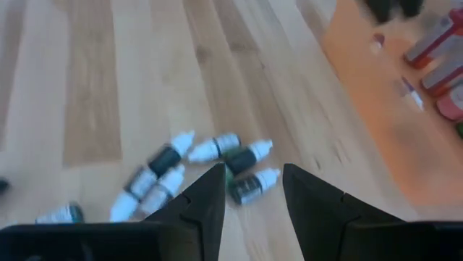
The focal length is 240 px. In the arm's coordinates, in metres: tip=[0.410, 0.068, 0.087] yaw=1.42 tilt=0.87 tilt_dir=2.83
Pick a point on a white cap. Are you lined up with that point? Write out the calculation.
White cap: at (261, 147)
Spot straight below the gripper: (222, 211)
Offset right in the picture ≈ 0.033 m
Offset up in the picture ≈ 0.056 m
Picture right, in the arm's axes = (cos(yaw), sin(yaw)) = (cos(1.42), sin(1.42)) = (0.150, 0.989)
Picture up, in the arm's axes = (-sin(yaw), cos(yaw)) = (-0.989, 0.150)
Move = offset right * picture right + offset up * picture up = 0.033 * (0.150, 0.989) + 0.056 * (-0.989, 0.150) = (-0.050, 0.041) m
New position = tip + move = (0.410, 0.068) + (-0.050, 0.041) = (0.360, 0.109) m
Distance to move = sqrt((-0.050)^2 + 0.041^2) = 0.065 m
Lined up (within 0.02 m)? 0.065 >= 0.02, so no
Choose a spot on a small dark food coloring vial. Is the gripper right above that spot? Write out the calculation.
Small dark food coloring vial: at (249, 187)
Spot straight below the gripper: (222, 211)
Offset right in the picture ≈ 0.021 m
Offset up in the picture ≈ 0.017 m
Picture right, in the arm's axes = (cos(yaw), sin(yaw)) = (cos(1.42), sin(1.42)) = (0.150, 0.989)
Picture up, in the arm's axes = (-sin(yaw), cos(yaw)) = (-0.989, 0.150)
Move = offset right * picture right + offset up * picture up = 0.021 * (0.150, 0.989) + 0.017 * (-0.989, 0.150) = (-0.014, 0.023) m
New position = tip + move = (0.410, 0.068) + (-0.014, 0.023) = (0.396, 0.091) m
Distance to move = sqrt((-0.014)^2 + 0.023^2) = 0.027 m
Lined up (within 0.02 m)? 0.027 >= 0.02, so no
